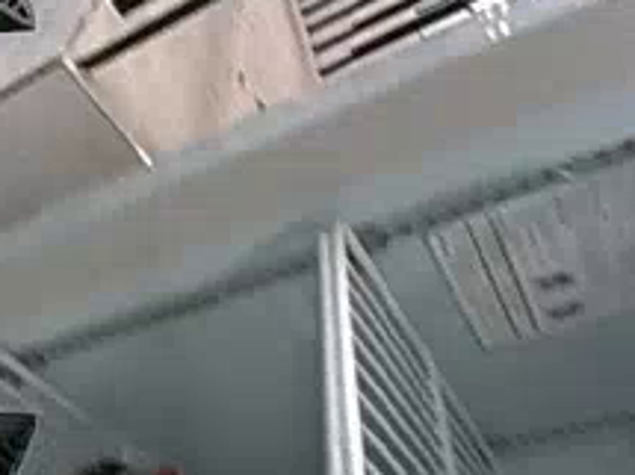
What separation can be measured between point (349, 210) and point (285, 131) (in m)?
0.065

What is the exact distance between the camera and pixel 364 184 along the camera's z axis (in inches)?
14.69

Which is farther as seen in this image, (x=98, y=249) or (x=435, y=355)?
(x=435, y=355)

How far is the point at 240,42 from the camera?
7.378 feet

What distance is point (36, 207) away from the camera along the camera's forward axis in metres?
1.342

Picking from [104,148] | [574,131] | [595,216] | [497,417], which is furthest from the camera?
[104,148]

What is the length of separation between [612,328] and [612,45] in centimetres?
22.8

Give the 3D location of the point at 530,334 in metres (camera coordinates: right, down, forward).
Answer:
(0.150, 0.069, 0.473)

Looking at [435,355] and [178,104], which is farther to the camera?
[178,104]

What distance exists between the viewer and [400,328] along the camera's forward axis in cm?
43.4

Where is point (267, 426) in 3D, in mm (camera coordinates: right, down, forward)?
(-44, 162, 554)

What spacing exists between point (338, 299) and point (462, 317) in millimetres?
164

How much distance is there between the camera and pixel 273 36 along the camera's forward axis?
9.054ft

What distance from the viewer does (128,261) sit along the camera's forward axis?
1.341 ft

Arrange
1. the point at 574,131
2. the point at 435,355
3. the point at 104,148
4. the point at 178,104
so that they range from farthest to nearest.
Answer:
the point at 178,104 > the point at 104,148 > the point at 435,355 > the point at 574,131

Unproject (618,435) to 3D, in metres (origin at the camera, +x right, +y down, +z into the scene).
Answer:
(0.250, 0.165, 0.559)

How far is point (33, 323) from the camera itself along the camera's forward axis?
1.472 ft

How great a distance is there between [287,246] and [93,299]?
0.144 meters

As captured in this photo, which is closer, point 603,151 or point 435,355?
point 603,151

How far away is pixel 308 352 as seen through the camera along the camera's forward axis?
48.1cm

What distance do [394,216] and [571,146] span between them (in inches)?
4.10

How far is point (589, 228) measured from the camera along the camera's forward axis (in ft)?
1.318

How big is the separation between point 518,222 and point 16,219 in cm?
123.9
